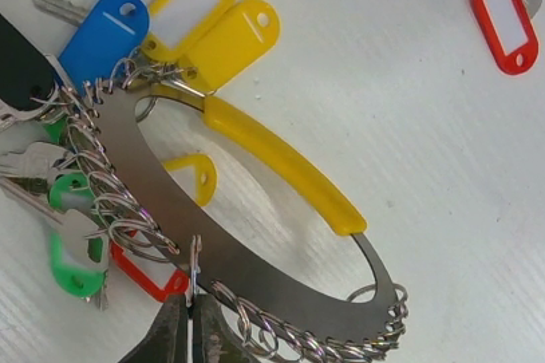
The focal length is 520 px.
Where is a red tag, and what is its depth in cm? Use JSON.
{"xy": [504, 20], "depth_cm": 24.0}
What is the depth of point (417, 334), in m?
0.242
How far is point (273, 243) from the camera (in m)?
0.222
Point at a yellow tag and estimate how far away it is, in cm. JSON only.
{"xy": [192, 4], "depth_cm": 20.7}
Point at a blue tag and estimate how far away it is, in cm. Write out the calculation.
Pixel: (114, 27)
Edges: (69, 74), (140, 0)
Apparent size = √((140 - 69)² + (74 - 0)²) = 103 px
Actual size ≈ 3.8 cm
Distance = focal length · actual size / apparent size = 520 · 3.8 / 103 = 19.2 cm
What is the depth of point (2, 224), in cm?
19.6
